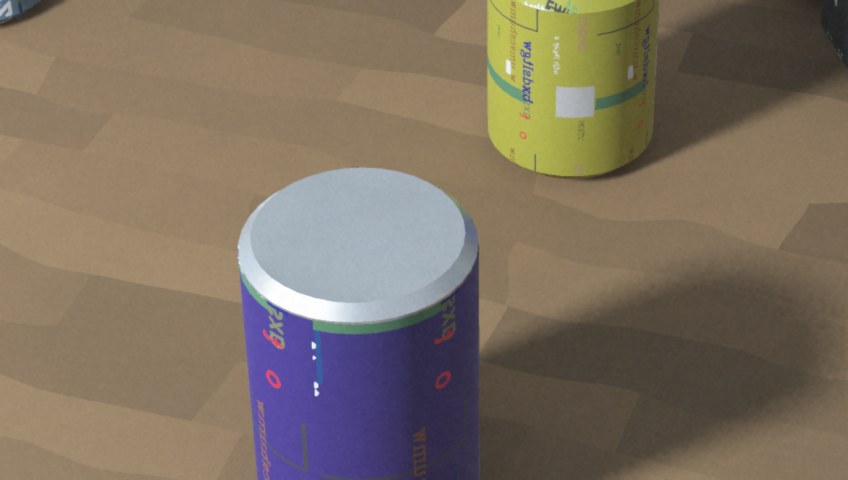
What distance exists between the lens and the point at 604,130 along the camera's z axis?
2.991 feet

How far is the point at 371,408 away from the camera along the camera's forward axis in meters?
0.729

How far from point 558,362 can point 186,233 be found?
0.158 m

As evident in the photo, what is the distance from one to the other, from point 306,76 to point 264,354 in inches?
10.81

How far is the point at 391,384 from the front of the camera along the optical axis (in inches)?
28.52

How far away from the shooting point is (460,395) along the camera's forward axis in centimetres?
74.8

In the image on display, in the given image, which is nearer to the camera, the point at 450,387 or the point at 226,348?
the point at 450,387

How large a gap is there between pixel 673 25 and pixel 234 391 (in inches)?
11.14

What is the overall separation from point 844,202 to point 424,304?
263mm

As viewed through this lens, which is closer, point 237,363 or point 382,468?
point 382,468

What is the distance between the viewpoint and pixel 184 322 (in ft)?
2.853

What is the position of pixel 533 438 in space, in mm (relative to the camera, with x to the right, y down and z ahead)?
(38, 68, 819)

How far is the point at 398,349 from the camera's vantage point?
0.716 meters

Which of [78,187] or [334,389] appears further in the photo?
[78,187]

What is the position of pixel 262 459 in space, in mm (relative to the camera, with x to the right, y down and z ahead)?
(-52, 71, 772)

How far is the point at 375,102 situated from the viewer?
3.193ft

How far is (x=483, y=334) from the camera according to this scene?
2.827ft
